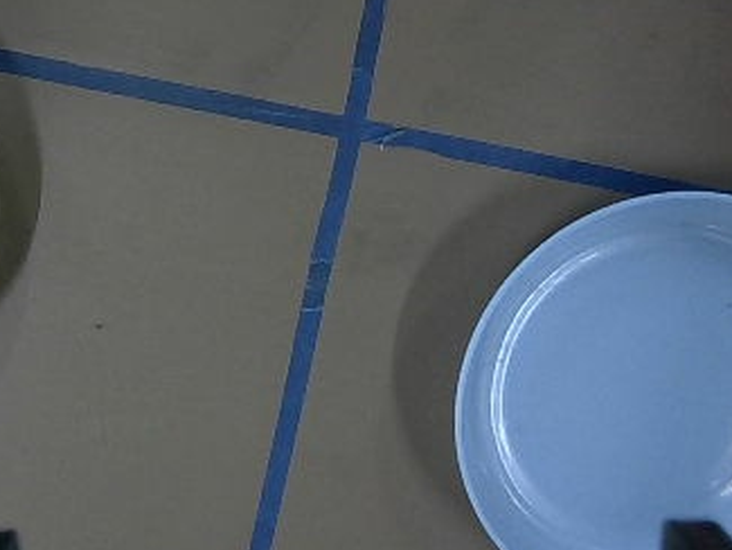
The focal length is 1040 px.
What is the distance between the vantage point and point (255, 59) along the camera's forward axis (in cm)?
45.2

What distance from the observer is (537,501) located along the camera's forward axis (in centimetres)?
51.1

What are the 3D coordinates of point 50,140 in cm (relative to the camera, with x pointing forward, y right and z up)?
(44.6, -13.9, 5.9)

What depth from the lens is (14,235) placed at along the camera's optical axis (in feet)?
1.490

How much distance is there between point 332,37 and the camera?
1.491 feet

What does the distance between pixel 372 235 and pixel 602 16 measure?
5.61 inches

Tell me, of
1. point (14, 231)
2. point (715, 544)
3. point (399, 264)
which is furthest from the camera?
point (399, 264)

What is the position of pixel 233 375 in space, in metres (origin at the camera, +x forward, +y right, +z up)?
(0.484, -0.061, -0.046)

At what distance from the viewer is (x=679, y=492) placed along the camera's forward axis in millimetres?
526

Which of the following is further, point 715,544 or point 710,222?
point 710,222

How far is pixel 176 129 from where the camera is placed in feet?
1.488

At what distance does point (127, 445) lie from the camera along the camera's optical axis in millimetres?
485

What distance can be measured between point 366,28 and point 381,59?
0.052 feet

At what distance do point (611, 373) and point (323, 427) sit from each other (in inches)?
5.39

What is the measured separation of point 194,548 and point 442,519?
118 millimetres

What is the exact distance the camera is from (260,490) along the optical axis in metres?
0.499

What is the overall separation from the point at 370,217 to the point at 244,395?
0.332ft

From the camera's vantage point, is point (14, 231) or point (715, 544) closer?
point (715, 544)

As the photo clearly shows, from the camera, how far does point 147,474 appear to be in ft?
1.606

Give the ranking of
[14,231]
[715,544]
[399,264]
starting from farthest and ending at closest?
1. [399,264]
2. [14,231]
3. [715,544]

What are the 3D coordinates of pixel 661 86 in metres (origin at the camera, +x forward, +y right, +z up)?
(0.482, 0.134, 0.086)

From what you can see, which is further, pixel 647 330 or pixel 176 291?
pixel 647 330

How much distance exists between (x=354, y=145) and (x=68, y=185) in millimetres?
129
